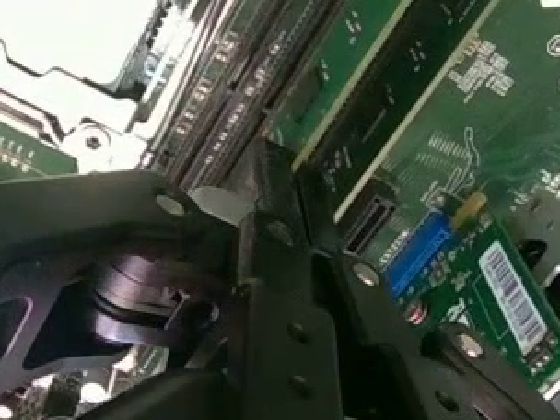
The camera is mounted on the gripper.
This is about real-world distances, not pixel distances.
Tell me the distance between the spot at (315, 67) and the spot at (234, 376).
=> About 105 millimeters, straight-line.
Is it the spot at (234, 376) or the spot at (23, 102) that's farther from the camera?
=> I'd go with the spot at (23, 102).
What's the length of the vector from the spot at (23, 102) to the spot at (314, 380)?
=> It's about 123 millimeters.
